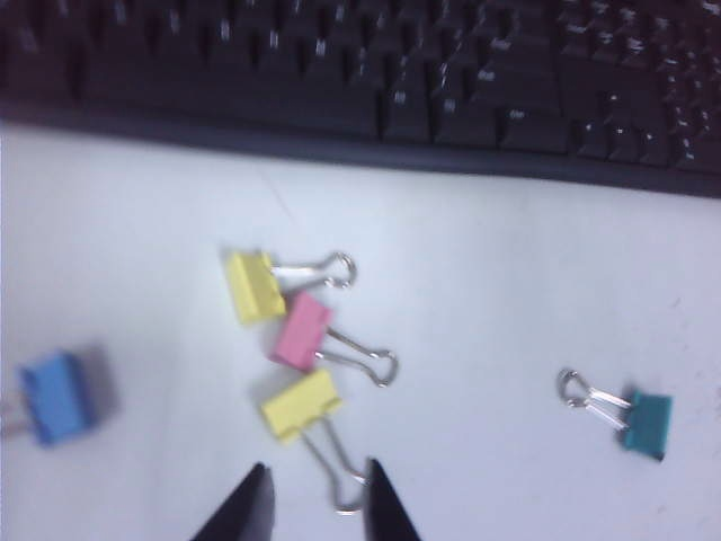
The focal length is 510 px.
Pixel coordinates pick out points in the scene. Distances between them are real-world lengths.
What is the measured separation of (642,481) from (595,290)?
0.083 metres

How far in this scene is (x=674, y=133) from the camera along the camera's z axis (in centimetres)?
26.7

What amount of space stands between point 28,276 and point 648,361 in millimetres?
250

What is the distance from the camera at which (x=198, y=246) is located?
0.189 meters

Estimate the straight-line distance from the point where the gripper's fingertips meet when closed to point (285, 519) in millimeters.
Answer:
84

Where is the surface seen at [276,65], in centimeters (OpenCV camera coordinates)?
(-3.6, -8.0, 19.9)

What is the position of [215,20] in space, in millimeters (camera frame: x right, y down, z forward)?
(-59, -96, 196)

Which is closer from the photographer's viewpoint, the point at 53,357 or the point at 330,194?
the point at 53,357

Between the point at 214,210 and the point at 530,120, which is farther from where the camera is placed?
the point at 530,120

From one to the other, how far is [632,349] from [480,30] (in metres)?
0.162

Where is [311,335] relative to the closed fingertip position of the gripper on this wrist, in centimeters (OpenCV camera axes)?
(-1.2, -1.5, 8.8)

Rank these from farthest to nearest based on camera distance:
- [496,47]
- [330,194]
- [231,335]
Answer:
[496,47]
[330,194]
[231,335]

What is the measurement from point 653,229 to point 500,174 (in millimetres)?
94

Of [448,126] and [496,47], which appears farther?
[496,47]

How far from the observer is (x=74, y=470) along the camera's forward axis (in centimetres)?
15.2

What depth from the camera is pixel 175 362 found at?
6.77 inches

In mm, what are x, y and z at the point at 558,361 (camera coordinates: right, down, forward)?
(80, 38, 219)

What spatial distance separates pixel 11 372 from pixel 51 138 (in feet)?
0.280

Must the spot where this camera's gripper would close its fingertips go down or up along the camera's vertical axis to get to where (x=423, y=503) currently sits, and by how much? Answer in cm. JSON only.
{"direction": "down", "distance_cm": 4.3}

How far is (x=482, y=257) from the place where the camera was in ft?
0.741

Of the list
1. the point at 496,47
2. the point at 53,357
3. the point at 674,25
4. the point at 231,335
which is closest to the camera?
the point at 53,357

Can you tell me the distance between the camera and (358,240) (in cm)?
21.0

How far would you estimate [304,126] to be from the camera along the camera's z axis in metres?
0.200

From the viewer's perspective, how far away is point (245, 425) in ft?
0.563

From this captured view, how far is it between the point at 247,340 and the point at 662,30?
0.920 ft

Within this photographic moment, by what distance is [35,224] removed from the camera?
174mm

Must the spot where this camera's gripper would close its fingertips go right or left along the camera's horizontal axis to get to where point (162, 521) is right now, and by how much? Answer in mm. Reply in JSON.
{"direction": "left", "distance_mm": 53}
